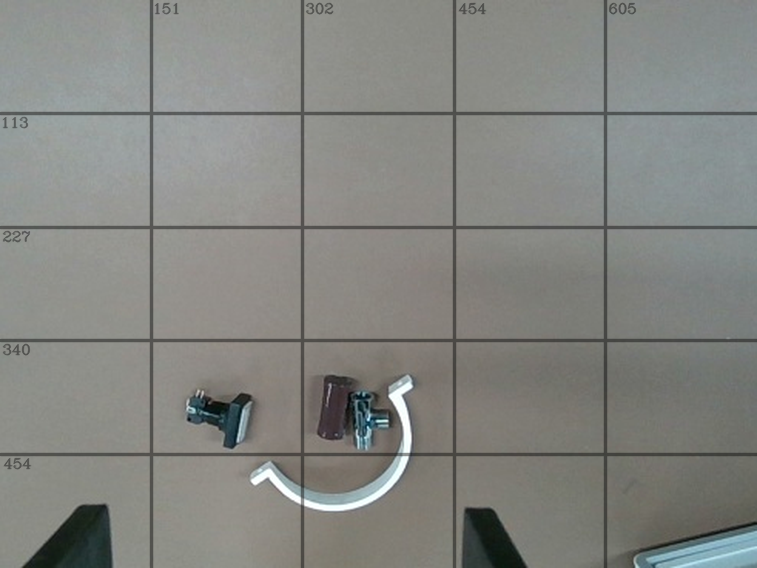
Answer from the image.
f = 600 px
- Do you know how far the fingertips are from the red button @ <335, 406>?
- about 44 cm
